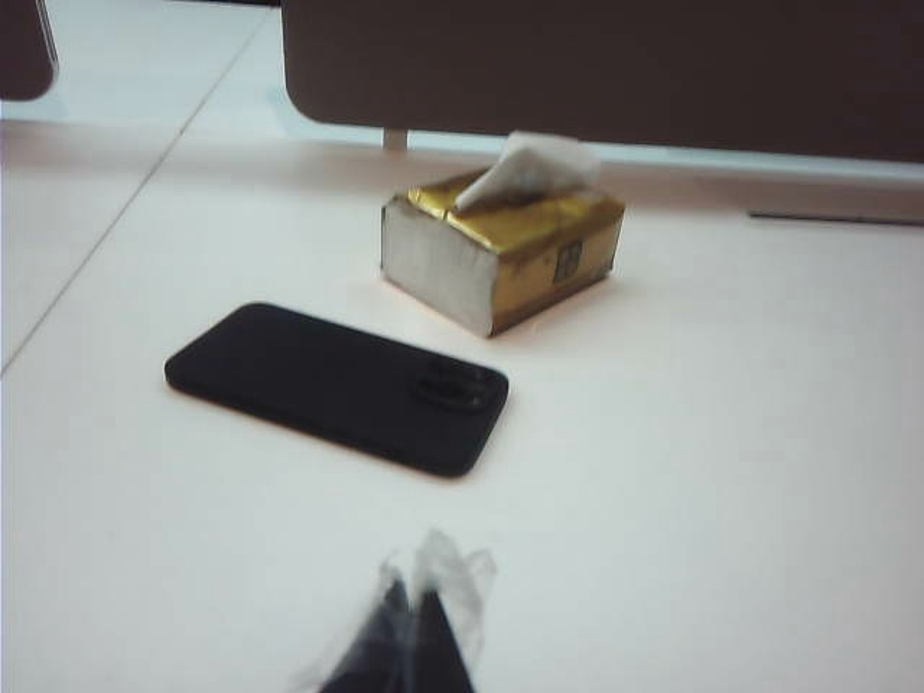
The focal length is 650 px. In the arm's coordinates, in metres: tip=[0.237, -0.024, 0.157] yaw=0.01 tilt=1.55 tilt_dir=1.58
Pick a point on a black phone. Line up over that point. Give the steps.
Black phone: pixel (340, 384)
Where the gripper would land: below the image
Error right in the image ≈ -0.053 m
Error up in the image ≈ 0.210 m
Image right, in the arm's axes = (cos(yaw), sin(yaw)) = (cos(0.01), sin(0.01)) = (1.000, 0.010)
Image up, in the arm's axes = (-sin(yaw), cos(yaw)) = (-0.010, 1.000)
Move = error right × image right + error up × image up = -0.053 × (1.000, 0.010) + 0.210 × (-0.010, 1.000) = (-0.055, 0.209) m
Target = tip + move = (0.237, -0.024) + (-0.055, 0.209) = (0.182, 0.185) m
Length of the move = √((-0.055)² + 0.209²) = 0.216 m
Lined up before the move (within 0.02 m)? 0.216 ≥ 0.02, so no
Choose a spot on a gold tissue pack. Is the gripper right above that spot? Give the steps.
Gold tissue pack: pixel (498, 250)
Where the gripper would land: below the image
Error right in the image ≈ 0.024 m
Error up in the image ≈ 0.279 m
Image right, in the arm's axes = (cos(yaw), sin(yaw)) = (cos(0.01), sin(0.01)) = (1.000, 0.010)
Image up, in the arm's axes = (-sin(yaw), cos(yaw)) = (-0.010, 1.000)
Move = error right × image right + error up × image up = 0.024 × (1.000, 0.010) + 0.279 × (-0.010, 1.000) = (0.021, 0.279) m
Target = tip + move = (0.237, -0.024) + (0.021, 0.279) = (0.258, 0.255) m
Length of the move = √(0.021² + 0.279²) = 0.280 m
Lined up (within 0.02 m)? 0.280 ≥ 0.02, so no
